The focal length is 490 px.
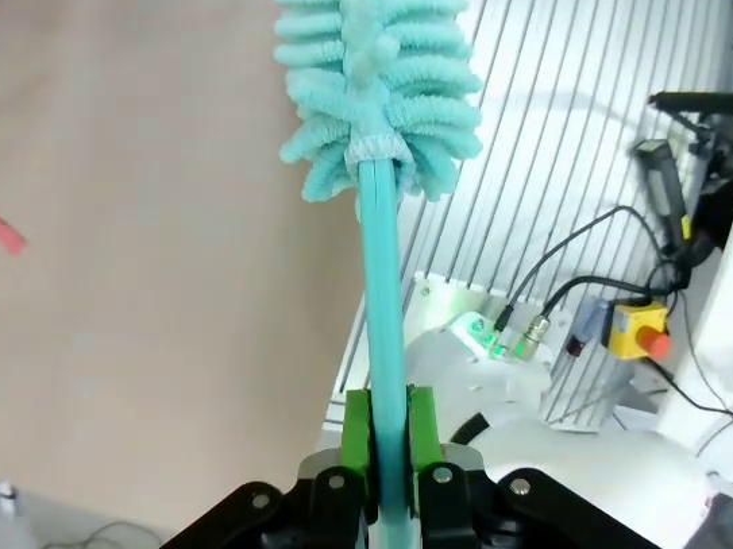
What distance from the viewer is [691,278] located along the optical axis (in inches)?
25.70

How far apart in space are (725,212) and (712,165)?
0.082m

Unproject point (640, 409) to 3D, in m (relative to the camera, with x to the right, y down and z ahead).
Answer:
(0.444, 0.217, 0.689)

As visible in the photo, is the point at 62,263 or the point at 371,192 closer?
the point at 371,192

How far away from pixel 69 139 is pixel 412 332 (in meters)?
0.437

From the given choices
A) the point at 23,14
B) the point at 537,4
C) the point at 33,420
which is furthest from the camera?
the point at 537,4

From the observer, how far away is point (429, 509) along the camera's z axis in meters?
0.091

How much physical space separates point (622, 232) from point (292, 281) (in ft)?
1.566

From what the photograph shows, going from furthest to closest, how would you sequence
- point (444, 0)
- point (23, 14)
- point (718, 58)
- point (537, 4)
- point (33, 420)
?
point (718, 58)
point (537, 4)
point (33, 420)
point (23, 14)
point (444, 0)

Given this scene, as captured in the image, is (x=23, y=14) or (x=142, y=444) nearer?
(x=23, y=14)

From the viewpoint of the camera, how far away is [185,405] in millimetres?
435

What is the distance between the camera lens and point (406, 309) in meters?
0.591

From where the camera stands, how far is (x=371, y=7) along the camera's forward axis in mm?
114

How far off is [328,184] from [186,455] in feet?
1.354

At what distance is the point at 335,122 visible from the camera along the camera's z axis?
127mm

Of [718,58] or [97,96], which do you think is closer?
[97,96]

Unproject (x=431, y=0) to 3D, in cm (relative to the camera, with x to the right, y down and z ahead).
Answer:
(1.8, -7.4, 11.8)

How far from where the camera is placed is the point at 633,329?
612 mm

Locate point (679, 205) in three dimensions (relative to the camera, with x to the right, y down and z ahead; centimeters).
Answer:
(44.4, -9.8, 59.3)

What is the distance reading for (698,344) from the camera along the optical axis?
585 mm

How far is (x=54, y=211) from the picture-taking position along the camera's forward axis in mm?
360

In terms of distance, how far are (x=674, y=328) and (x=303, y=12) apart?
74.8cm

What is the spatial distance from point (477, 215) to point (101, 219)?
0.415 metres
